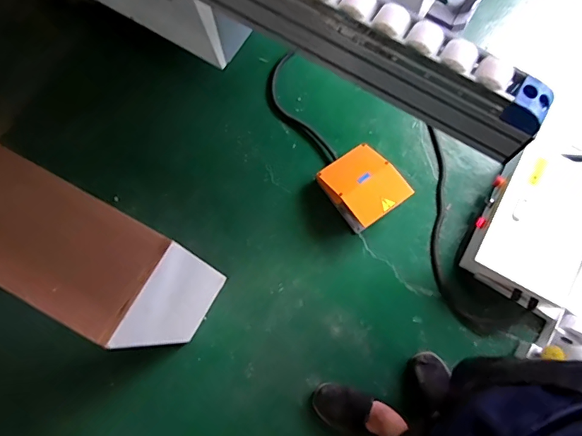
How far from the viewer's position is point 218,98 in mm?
1317

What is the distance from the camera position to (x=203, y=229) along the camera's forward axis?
126.4 cm

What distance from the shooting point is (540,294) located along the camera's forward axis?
3.705 ft

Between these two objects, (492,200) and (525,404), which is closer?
(525,404)

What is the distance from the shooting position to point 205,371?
1.220m

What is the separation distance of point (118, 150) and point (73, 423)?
0.697m

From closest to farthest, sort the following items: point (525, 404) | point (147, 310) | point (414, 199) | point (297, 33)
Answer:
point (525, 404) → point (297, 33) → point (147, 310) → point (414, 199)

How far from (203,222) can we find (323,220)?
33.2 centimetres

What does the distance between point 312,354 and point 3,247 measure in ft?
2.484

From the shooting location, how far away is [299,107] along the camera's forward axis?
1362mm

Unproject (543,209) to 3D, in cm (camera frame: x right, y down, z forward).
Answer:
(65.4, -2.3, 115.0)

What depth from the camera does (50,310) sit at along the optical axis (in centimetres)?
76.1

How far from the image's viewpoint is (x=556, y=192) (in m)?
1.146

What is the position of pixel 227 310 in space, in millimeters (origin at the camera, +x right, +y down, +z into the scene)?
(-167, 248, 1244)

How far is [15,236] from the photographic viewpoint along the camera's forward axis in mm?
801

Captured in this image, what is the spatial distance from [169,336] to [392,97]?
90.9cm

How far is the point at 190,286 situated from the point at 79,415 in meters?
0.419

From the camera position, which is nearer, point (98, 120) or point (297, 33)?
point (297, 33)

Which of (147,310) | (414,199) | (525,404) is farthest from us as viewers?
(414,199)

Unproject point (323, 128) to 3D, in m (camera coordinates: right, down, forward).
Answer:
(0.096, -0.266, 1.355)

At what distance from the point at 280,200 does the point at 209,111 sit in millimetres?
318

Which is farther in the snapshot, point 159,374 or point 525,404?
point 159,374

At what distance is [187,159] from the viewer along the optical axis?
1.277m
